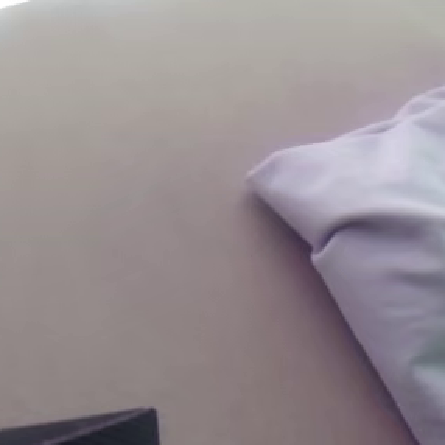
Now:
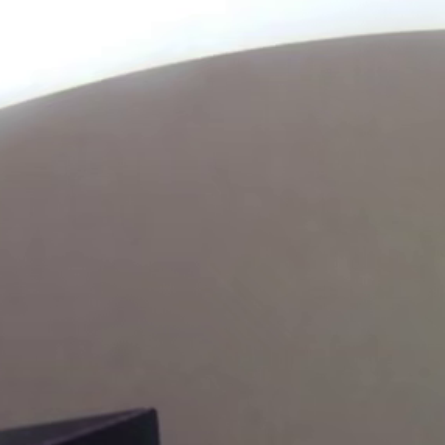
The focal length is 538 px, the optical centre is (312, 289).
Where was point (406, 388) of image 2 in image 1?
[272, 424]
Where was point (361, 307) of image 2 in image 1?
[209, 315]
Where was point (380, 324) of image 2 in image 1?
[236, 338]
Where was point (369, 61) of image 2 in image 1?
out of view
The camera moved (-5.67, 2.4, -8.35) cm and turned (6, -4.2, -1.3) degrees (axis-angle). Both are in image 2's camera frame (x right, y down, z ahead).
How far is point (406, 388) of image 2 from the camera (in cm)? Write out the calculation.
In image 1: (272, 424)
Lens distortion: small
Corrected for the turn = (272, 424) rotated by (-6, 4.2, 1.3) degrees = (307, 485)
Shift in x = 307 - 406 = -99 px
Pixels from centre = 307 - 312 = -5 px
Depth = (focal length × move right - pixels from centre × move ahead) / shift = (538 × (-5.67) - (-5) × (-8.35)) / (-99) = (-3050.46 - 41.75) / (-99) = -3092.21 / (-99) = 31.2 cm
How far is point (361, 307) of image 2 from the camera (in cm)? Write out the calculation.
In image 1: (209, 315)
Lens distortion: small
Corrected for the turn = (209, 315) rotated by (-6, 4.2, 1.3) degrees = (247, 369)
Shift in x = 247 - 361 = -114 px
Pixels from centre = 247 - 312 = -65 px
Depth = (focal length × move right - pixels from centre × move ahead) / shift = (538 × (-5.67) - (-65) × (-8.35)) / (-114) = (-3050.46 - 542.75) / (-114) = -3593.21 / (-114) = 31.5 cm
